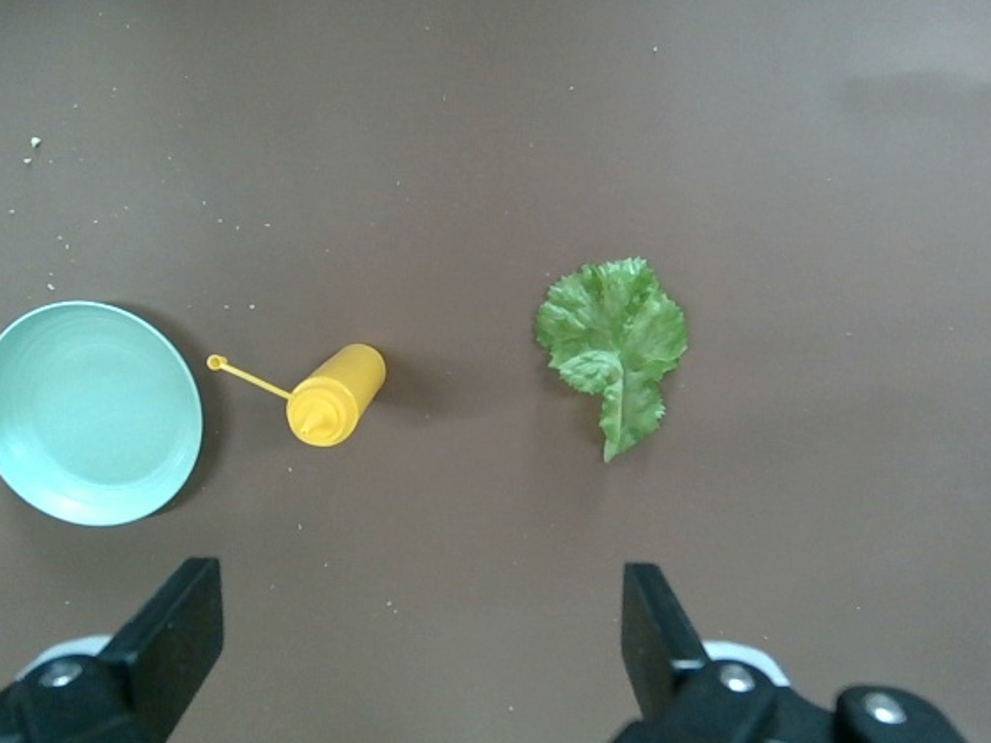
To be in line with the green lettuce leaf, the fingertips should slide 4.9 inches right.
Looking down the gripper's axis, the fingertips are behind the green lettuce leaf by 16.1 inches.
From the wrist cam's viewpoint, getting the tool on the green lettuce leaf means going up.
